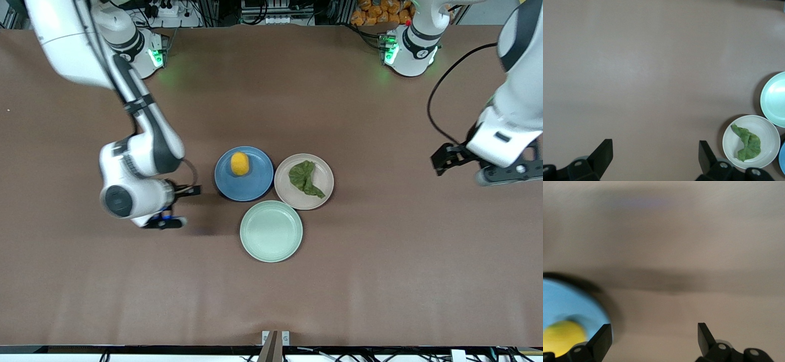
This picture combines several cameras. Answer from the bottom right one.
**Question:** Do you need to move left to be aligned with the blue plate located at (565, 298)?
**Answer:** Yes.

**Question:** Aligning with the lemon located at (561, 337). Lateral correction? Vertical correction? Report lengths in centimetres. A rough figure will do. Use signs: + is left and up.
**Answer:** 17, -6

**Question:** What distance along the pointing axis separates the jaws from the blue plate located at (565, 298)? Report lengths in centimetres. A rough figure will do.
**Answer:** 10

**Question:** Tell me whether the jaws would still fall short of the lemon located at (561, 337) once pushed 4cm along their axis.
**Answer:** Yes.

